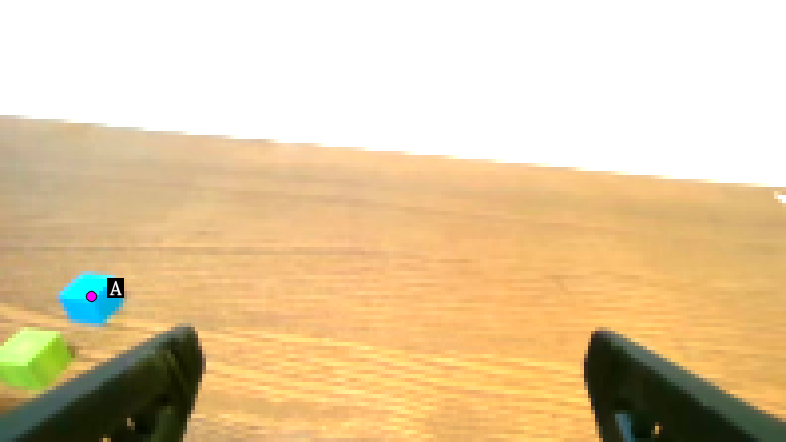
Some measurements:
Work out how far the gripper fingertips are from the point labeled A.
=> 30.3 cm.
